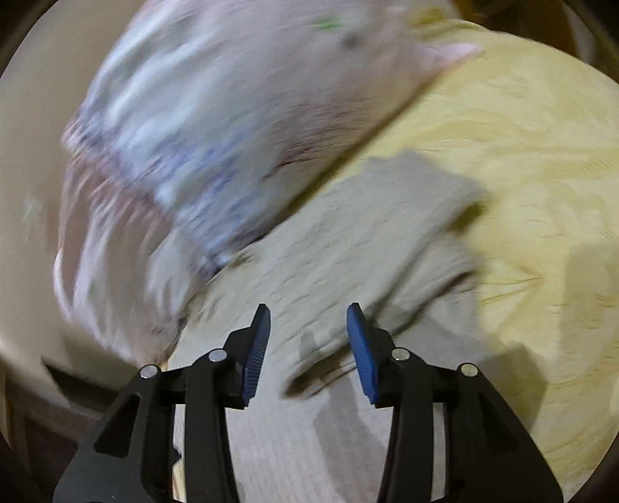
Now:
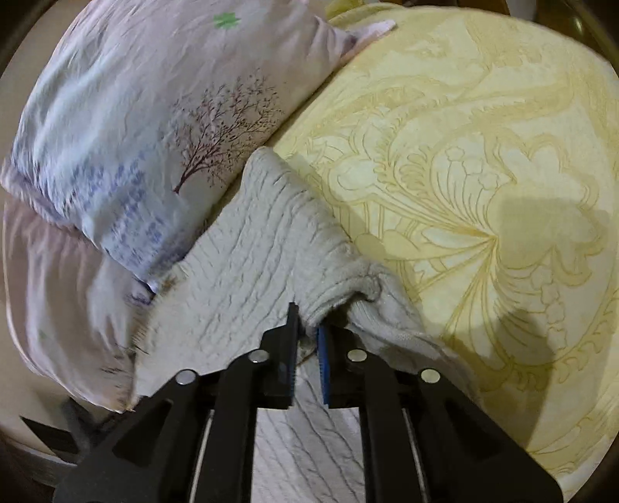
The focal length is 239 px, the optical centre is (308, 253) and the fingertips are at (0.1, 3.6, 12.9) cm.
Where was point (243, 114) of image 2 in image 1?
[338, 119]
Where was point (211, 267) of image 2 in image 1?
[288, 250]
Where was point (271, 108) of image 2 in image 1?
[365, 117]
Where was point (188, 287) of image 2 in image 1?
[259, 266]
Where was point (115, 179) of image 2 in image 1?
[207, 156]
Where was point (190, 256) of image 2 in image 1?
[267, 238]
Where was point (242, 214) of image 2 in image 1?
[335, 204]
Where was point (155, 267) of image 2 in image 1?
[230, 243]
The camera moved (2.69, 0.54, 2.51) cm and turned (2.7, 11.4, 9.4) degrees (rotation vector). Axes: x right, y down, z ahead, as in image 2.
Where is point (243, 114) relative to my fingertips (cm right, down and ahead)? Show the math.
Match in image 1: (338, 119)
Lens distortion: too large to triangulate
Depth by eye: about 18.3 cm
Right of the camera: about -5.9 cm
Down from the camera: about -12.5 cm
From the fingertips = (right, down, depth) - fingertips = (-5.9, -12.5, 18.3) - (0.1, 3.6, 12.9) = (-6.0, -16.1, 5.4) cm
Between the fingers? no
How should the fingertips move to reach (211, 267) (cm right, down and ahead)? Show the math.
Match in image 1: (288, 250)
Lens distortion: too large to triangulate
Depth by eye: about 20.3 cm
Right of the camera: about -8.8 cm
Down from the camera: about 1.3 cm
From the fingertips = (right, down, depth) - fingertips = (-8.8, 1.3, 20.3) - (0.1, 3.6, 12.9) = (-8.9, -2.3, 7.4) cm
Between the fingers? no
